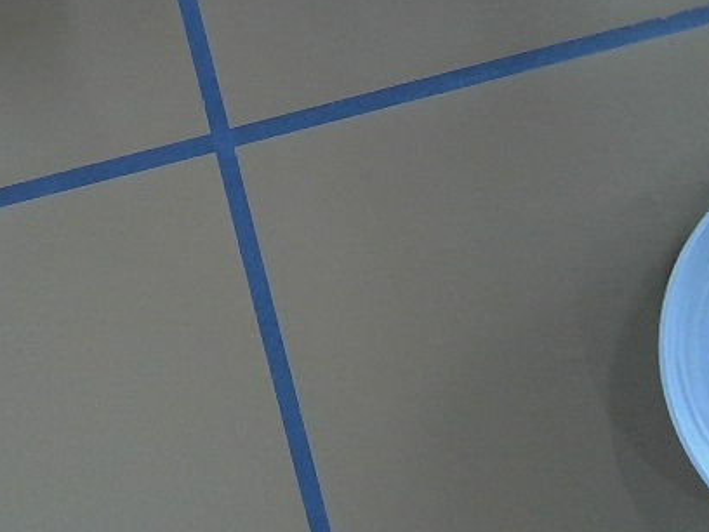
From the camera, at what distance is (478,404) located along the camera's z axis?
16.32 inches

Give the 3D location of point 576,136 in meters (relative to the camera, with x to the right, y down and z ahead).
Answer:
(0.111, -0.065, 0.416)

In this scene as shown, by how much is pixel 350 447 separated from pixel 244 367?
66 mm

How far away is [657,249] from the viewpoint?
0.419 m

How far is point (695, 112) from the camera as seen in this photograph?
42.0 cm

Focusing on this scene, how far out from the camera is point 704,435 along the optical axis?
0.418 meters

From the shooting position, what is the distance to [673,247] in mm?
419

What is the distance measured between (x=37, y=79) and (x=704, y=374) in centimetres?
36.7

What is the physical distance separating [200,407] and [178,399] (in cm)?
1.2

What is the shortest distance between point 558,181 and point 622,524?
0.565 ft

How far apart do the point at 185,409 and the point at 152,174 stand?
12.0cm

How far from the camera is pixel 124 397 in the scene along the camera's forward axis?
402 mm

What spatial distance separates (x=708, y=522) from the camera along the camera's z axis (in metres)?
0.423

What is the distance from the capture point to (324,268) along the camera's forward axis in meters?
0.409

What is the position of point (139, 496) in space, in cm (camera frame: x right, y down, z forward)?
(-10.7, 11.5, 40.2)

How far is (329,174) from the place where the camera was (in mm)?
409

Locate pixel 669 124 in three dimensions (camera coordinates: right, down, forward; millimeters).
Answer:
(157, -71, 419)

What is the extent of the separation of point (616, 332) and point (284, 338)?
0.165 meters
